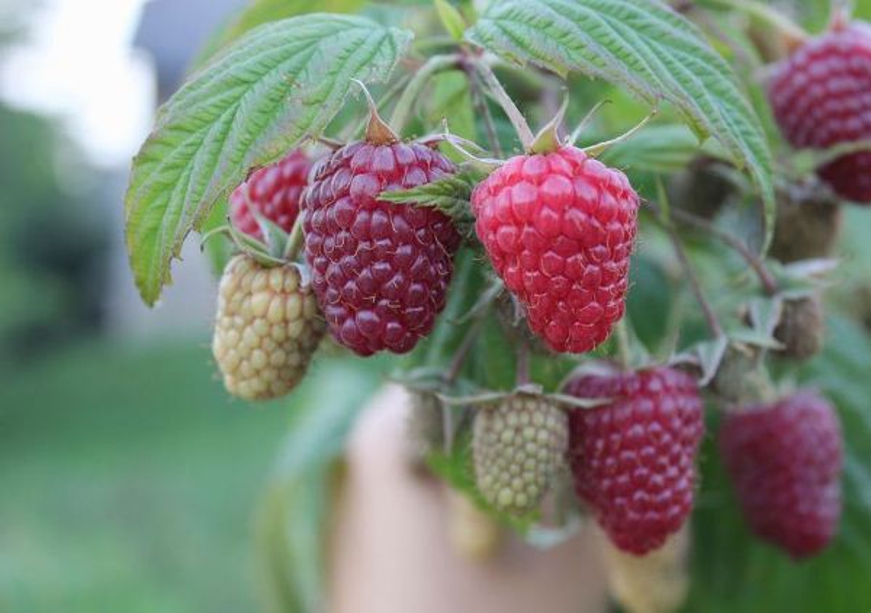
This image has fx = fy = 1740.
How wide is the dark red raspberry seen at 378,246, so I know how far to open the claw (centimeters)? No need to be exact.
2 centimeters
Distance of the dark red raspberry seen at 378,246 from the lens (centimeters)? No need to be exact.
20 centimeters
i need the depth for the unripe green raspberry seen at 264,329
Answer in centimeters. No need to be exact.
22 centimeters
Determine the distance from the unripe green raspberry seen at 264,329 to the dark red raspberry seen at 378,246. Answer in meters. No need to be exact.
0.02 meters
